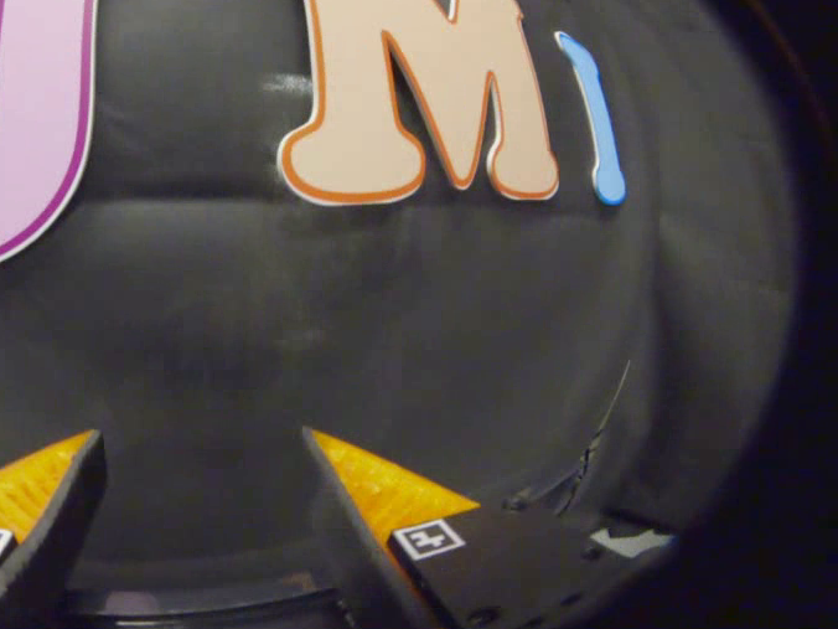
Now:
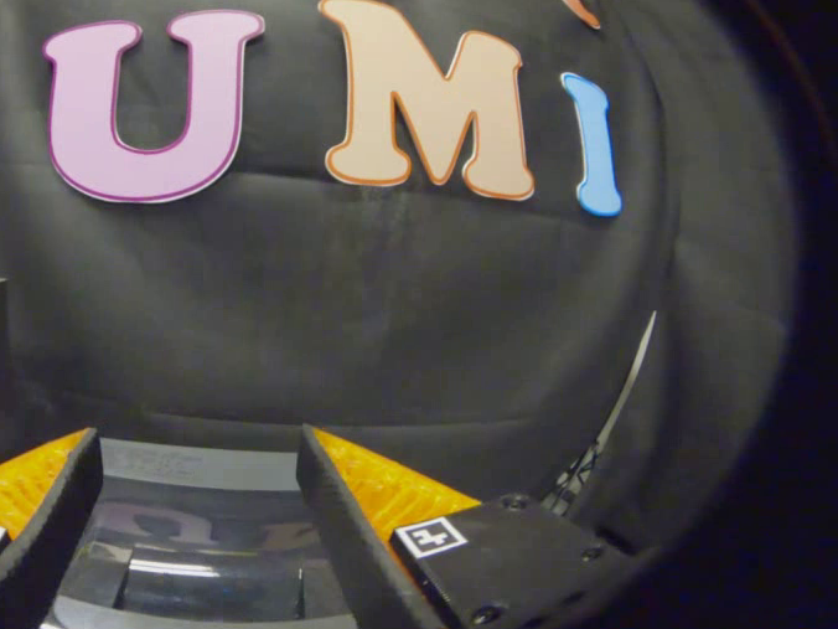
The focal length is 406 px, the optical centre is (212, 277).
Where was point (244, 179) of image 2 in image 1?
[114, 214]
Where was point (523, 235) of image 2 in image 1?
[549, 245]
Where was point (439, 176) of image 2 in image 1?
[462, 175]
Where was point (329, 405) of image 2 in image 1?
[306, 526]
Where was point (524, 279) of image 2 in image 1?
[551, 310]
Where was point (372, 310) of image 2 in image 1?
[364, 407]
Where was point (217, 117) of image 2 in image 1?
[50, 98]
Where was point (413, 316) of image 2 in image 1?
[422, 400]
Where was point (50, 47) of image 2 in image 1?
out of view
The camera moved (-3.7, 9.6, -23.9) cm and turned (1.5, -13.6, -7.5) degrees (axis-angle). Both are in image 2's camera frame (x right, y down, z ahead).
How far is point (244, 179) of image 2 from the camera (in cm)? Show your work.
Same point in image 1: (114, 214)
Lens distortion: too large to triangulate
Depth ≈ 48.1 cm
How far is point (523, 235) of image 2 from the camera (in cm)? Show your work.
Same point in image 1: (549, 245)
Lens distortion: too large to triangulate
Depth ≈ 45.3 cm
